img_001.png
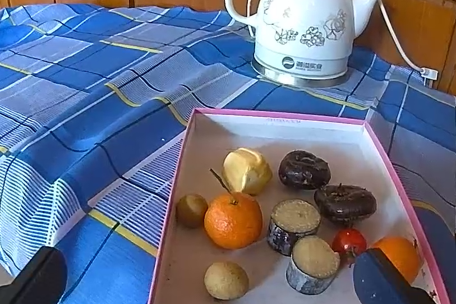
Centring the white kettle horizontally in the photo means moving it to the left.
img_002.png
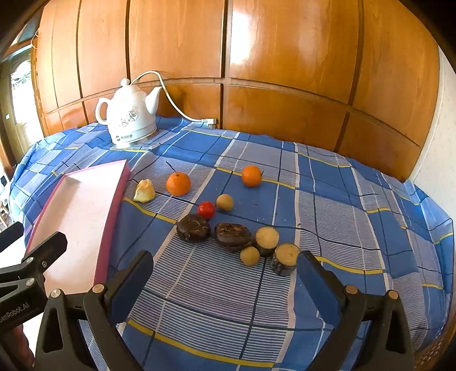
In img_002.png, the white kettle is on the left.
